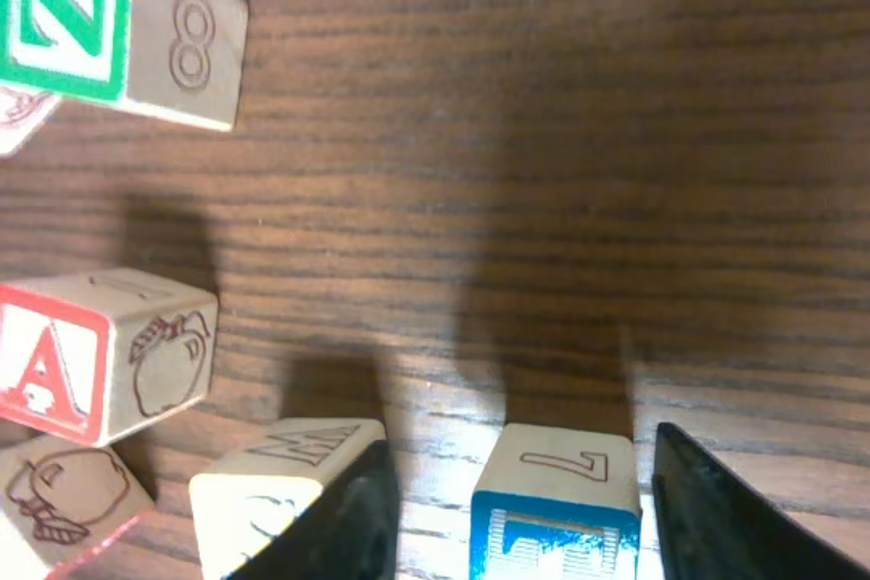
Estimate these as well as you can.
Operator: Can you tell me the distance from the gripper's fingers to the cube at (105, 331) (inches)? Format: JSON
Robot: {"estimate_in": 3}
